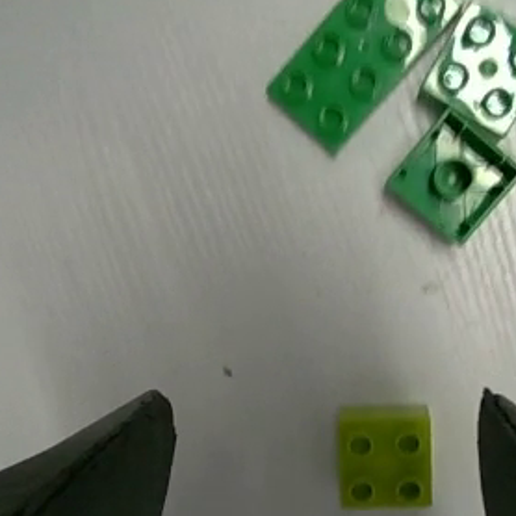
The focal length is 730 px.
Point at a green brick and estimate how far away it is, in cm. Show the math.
Pixel: (398, 10)
Edges: (329, 17), (400, 79)
Span in the image = sqrt((400 - 329)^2 + (79 - 17)^2) = 94 px
True span: about 3.1 cm
Depth = focal length * true span / span in the image = 730 * 3.1 / 94 = 24.1 cm
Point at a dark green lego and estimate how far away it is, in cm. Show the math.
Pixel: (455, 177)
Edges: (421, 217), (488, 137)
Span in the image = sqrt((488 - 421)^2 + (217 - 137)^2) = 104 px
True span: about 3.3 cm
Depth = focal length * true span / span in the image = 730 * 3.3 / 104 = 23.2 cm
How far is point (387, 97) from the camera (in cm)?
24.7
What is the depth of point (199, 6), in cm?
24.6
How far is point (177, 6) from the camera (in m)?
0.247
